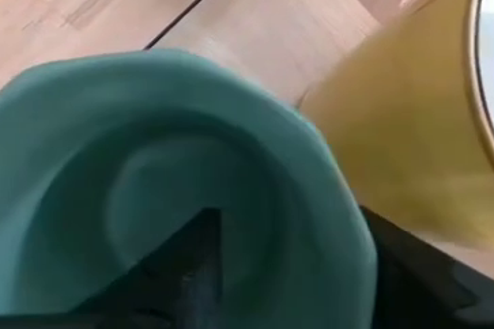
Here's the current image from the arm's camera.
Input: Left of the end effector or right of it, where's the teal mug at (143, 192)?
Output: Left
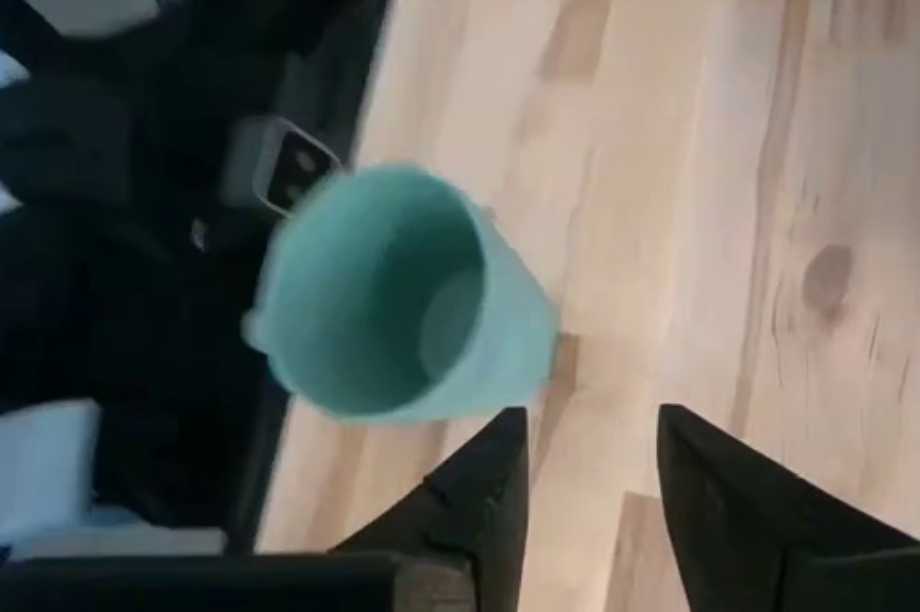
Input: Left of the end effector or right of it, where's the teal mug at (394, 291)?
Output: Left
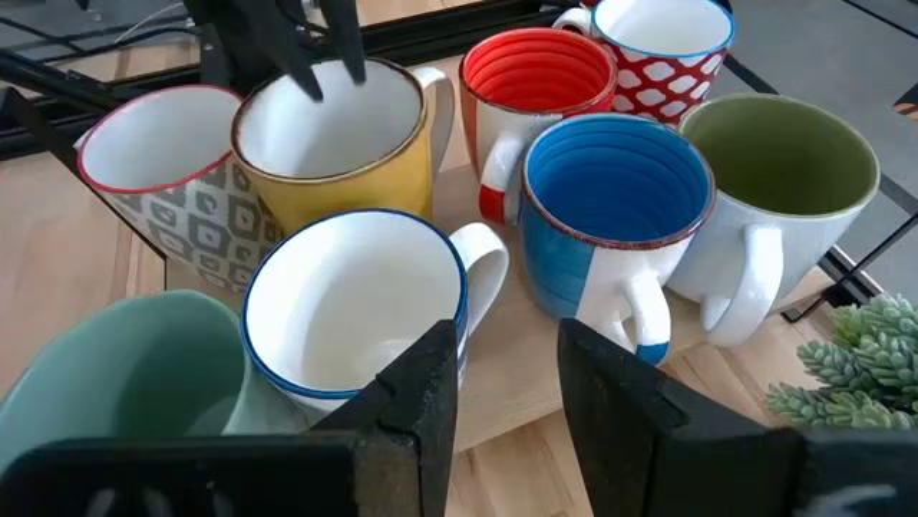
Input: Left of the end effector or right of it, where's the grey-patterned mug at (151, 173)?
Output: Left
